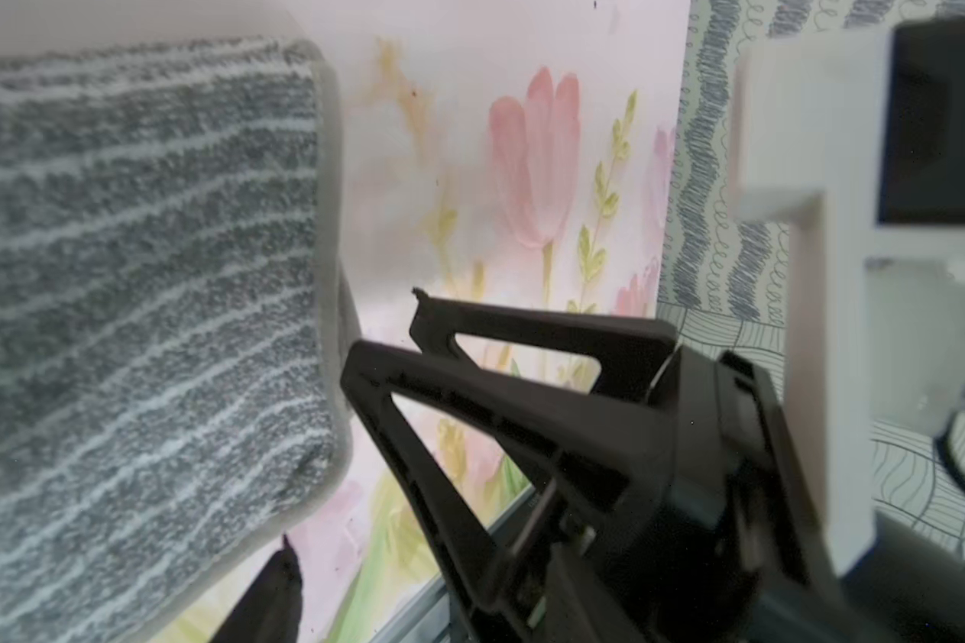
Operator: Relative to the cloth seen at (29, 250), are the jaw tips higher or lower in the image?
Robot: In the image, the jaw tips appear lower than the cloth seen at (29, 250).
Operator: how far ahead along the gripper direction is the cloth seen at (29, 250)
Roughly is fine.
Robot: 4 cm in the pointing direction.
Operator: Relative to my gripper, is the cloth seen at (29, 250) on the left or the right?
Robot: Left!
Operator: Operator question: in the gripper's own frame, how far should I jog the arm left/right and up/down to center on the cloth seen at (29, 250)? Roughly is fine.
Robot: It's 8 cm to the left and 5 cm up in the gripper's frame.
